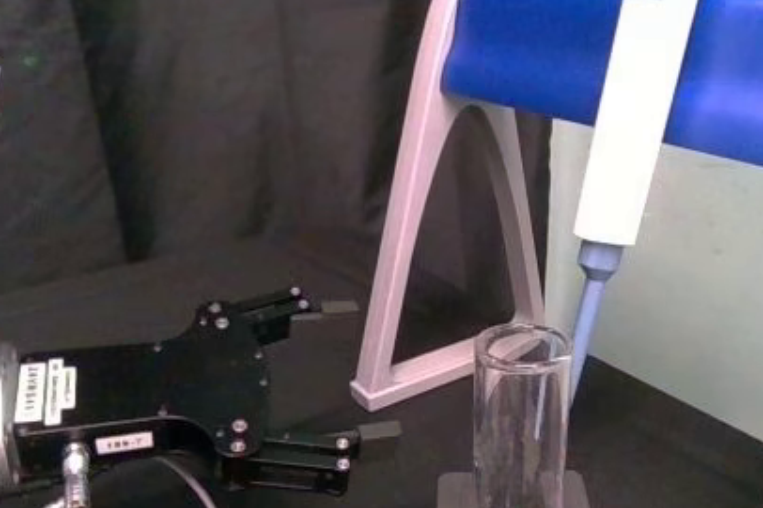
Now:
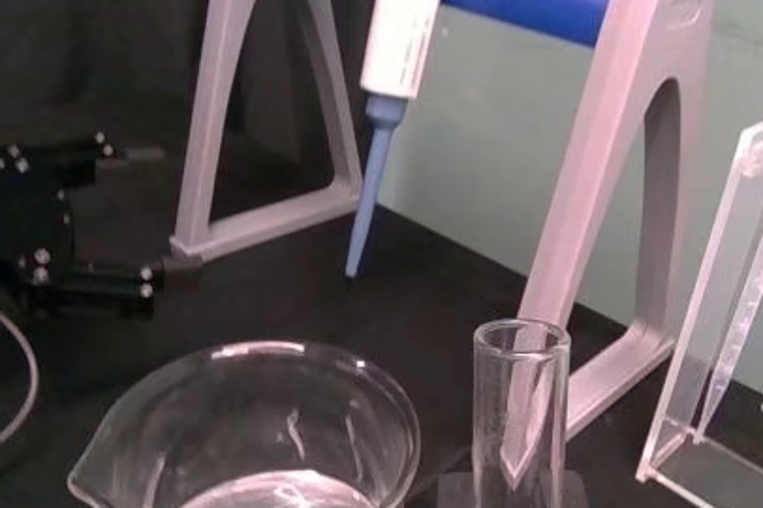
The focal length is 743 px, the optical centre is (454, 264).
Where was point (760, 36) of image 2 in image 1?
out of view
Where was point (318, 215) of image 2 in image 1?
hidden
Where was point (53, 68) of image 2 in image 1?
[241, 206]
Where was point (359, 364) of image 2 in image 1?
out of view
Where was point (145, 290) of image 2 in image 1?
[342, 463]
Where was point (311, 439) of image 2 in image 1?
out of view
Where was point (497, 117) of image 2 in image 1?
[675, 240]
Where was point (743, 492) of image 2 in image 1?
out of view
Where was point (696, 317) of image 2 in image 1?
out of view
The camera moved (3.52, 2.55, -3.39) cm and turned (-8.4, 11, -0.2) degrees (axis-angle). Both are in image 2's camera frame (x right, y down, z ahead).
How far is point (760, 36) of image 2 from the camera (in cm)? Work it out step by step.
Match in image 1: out of view, so can't triangulate
Depth by eye ≈ 65.6 cm
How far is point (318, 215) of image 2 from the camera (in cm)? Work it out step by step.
Match in image 1: hidden, so can't triangulate
Depth by eye ≈ 61.5 cm
